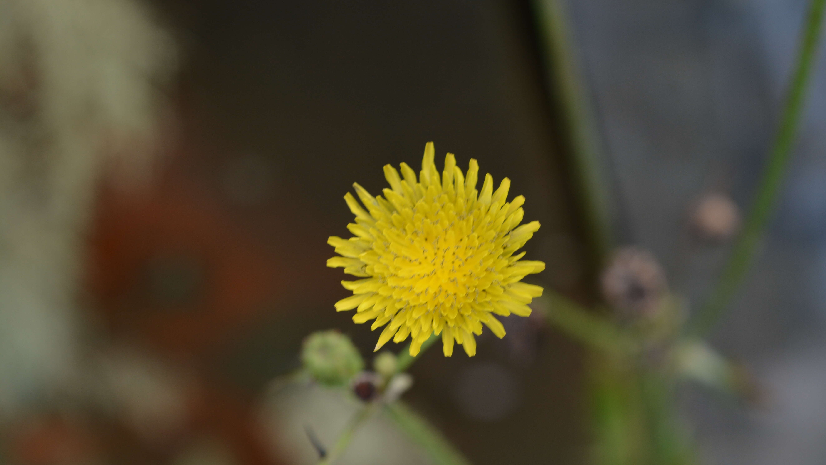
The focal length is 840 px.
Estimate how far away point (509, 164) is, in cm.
17.7
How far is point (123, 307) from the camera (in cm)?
17.4
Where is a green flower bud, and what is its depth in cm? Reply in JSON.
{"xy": [331, 358], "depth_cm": 7.7}
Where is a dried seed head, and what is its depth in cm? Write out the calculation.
Position in the image: (634, 282)
Endpoints: (624, 247), (643, 316)
Span in the image = sqrt((643 - 624)**2 + (316 - 247)**2) = 72 px
Actual span ~ 1.1 cm
Distance = focal length * actual span / span in the image = 840 * 1.1 / 72 = 12.8 cm
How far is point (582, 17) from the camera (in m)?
0.153
